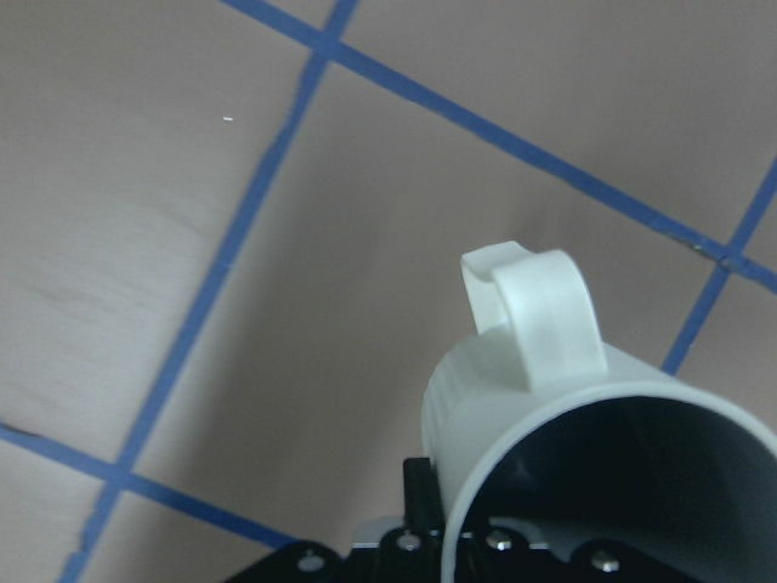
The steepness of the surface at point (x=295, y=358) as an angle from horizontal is 0 degrees.
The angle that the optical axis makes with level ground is 82 degrees.
